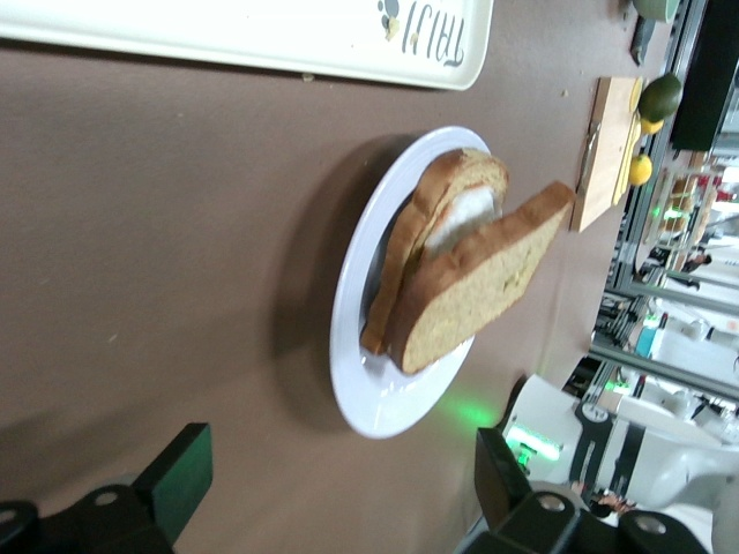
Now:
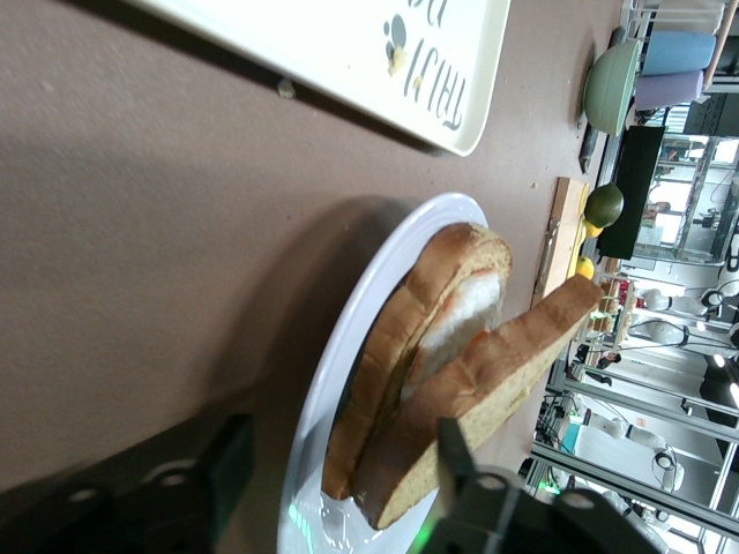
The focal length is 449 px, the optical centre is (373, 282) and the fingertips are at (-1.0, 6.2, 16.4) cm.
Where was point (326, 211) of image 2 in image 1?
[348, 153]
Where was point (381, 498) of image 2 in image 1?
[400, 347]
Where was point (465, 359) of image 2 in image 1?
[453, 251]
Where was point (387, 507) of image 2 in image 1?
[406, 354]
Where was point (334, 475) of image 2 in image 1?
[372, 339]
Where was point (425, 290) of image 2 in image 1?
[425, 204]
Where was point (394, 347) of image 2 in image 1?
[405, 247]
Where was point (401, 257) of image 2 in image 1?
[402, 182]
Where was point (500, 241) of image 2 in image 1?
[490, 160]
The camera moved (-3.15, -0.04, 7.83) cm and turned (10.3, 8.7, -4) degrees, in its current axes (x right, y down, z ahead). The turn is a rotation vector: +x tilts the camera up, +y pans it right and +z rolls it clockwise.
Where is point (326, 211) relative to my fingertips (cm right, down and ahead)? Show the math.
Same point in image 1: (348, 153)
Lens distortion: small
Corrected for the turn = (348, 153) rotated by (-10.3, -8.7, 4) degrees = (287, 232)
Parallax in x = 287 - 326 = -39 px
Pixels from centre = 287 - 373 = -86 px
Depth = (focal length * move right - pixels from centre * move ahead) / parallax = (449 * (-3.15) - (-86) * 7.83) / (-39) = (-1414.35 - (-673.38)) / (-39) = -740.97 / (-39) = 19.0 cm
Right of the camera = (x - centre x) * depth / focal length = (326 - 373) * 19.0 / 449 = -2.0 cm
Down from the camera = (y - centre y) * depth / focal length = (211 - 282) * 19.0 / 449 = -3.0 cm
From the fingertips = (right, down, depth) - fingertips = (-2.0, -3.0, 19.0) - (-1.0, 6.2, 16.4) = (-1.0, -9.2, 2.6) cm
Is that point where the fingertips would close? no
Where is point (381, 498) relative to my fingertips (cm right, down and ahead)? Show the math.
Same point in image 1: (400, 347)
Lens distortion: small
Corrected for the turn = (400, 347) rotated by (-10.3, -8.7, 4) degrees = (323, 432)
Parallax in y = 432 - 498 = -66 px
Pixels from centre = 432 - 282 = 150 px
Depth = (focal length * move down - pixels from centre * move ahead) / parallax = (449 * (-0.04) - 150 * 7.83) / (-66) = (-17.96 - 1174.5) / (-66) = -1192.46 / (-66) = 18.1 cm
Right of the camera = (x - centre x) * depth / focal length = (381 - 373) * 18.1 / 449 = 0.3 cm
Down from the camera = (y - centre y) * depth / focal length = (498 - 282) * 18.1 / 449 = 8.7 cm
From the fingertips = (right, down, depth) - fingertips = (0.3, 8.7, 18.1) - (-1.0, 6.2, 16.4) = (1.3, 2.5, 1.7) cm
Is that point where the fingertips would close? no
